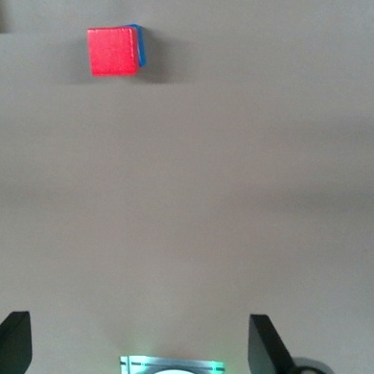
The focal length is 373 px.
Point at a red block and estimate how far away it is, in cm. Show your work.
Location: (112, 50)
Endpoints: (112, 28), (114, 75)
Apparent span = √((114 - 112)² + (75 - 28)²) = 47 px
Physical span ≈ 4.9 cm
Distance = focal length × physical span / apparent span = 373 × 4.9 / 47 = 38.9 cm
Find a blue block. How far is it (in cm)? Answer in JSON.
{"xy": [140, 48], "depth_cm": 44.8}
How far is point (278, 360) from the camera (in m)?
0.115
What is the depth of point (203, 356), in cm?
68.1
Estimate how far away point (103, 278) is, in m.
0.631
